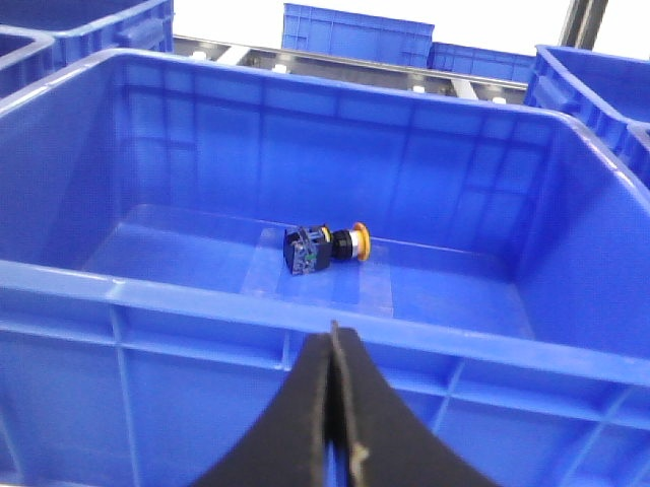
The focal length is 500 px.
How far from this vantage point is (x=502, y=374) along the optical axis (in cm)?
20.1

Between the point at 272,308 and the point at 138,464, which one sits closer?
the point at 272,308

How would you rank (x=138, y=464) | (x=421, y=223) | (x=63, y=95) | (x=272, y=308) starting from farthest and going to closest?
(x=421, y=223) > (x=63, y=95) > (x=138, y=464) > (x=272, y=308)

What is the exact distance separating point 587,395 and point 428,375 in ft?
0.213

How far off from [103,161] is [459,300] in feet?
1.150

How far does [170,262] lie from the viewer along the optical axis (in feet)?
1.531

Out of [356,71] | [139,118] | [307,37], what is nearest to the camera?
[139,118]

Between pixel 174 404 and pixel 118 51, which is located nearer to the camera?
pixel 174 404

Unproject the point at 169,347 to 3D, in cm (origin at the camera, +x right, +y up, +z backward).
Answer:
(-6.3, -4.8, -20.9)

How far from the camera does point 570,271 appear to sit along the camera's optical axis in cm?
39.5

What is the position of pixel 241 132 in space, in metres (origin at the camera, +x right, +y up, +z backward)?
(-0.078, 0.096, -0.483)

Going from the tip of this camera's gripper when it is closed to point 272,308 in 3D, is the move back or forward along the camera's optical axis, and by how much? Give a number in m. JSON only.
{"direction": "forward", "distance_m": 0.080}

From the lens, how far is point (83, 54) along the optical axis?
506mm

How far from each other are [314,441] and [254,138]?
435mm

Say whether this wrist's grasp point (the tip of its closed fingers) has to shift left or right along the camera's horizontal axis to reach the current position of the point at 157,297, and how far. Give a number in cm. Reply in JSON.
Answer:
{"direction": "left", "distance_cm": 6.6}

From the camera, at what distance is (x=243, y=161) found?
1.638 ft

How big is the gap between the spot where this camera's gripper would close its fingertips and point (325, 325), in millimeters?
76

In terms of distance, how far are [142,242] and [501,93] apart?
862 mm

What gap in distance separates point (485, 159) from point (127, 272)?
1.138 ft

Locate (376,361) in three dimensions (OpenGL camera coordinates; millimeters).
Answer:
(22, -52, -202)

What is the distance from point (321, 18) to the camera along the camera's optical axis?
55.61 inches

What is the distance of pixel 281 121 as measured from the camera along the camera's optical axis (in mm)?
473

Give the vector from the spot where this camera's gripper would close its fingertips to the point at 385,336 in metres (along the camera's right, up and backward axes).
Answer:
(0.021, -0.008, -0.075)

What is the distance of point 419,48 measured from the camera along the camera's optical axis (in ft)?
4.700

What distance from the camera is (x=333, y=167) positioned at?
1.621 feet

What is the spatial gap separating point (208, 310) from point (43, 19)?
2.572ft

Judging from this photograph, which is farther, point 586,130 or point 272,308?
point 586,130
